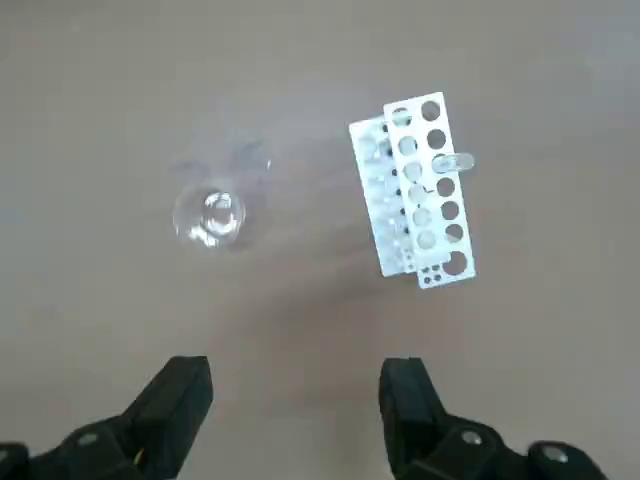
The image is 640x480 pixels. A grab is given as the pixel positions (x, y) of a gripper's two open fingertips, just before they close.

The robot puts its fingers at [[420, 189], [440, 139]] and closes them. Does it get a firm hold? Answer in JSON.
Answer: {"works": false, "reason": "slips"}

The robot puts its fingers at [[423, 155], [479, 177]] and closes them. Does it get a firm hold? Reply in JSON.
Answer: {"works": true}

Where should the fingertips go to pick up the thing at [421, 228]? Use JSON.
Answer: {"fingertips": [[459, 141], [466, 180]]}

